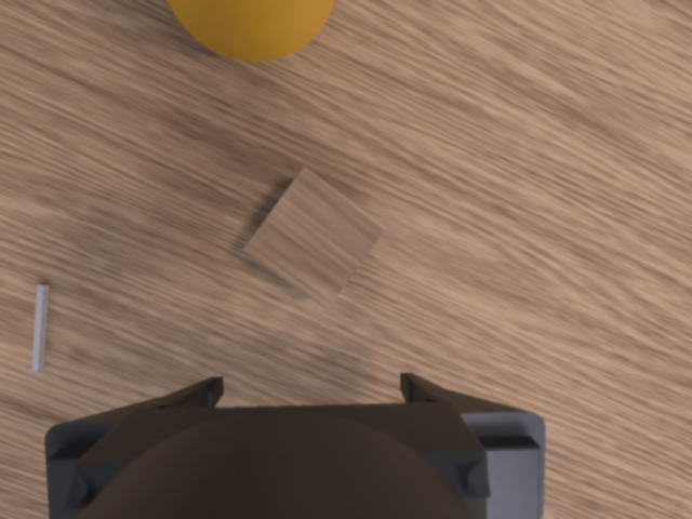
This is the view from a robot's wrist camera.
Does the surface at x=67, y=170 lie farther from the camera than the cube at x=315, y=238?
yep

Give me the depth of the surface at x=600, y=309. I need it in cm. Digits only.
22.2

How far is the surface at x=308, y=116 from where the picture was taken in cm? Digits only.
20.1

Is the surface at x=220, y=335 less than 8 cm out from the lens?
nope

